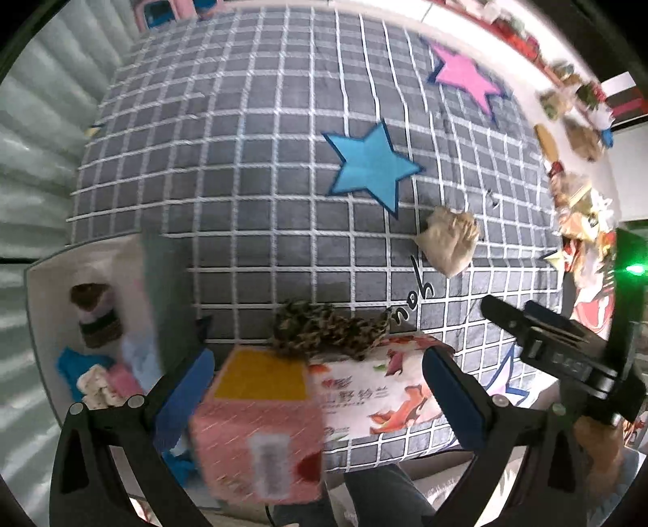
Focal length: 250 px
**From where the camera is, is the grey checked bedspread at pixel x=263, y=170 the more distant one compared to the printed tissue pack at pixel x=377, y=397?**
Yep.

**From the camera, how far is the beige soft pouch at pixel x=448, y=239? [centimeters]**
It's about 24.5 cm away.

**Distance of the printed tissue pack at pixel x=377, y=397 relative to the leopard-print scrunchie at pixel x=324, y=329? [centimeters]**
Looks like 8.5 cm.

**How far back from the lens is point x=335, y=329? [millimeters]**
About 245 mm from the camera.

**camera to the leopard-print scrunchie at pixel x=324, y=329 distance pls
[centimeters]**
That's 24.1 cm.

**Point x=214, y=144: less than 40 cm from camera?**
Yep.

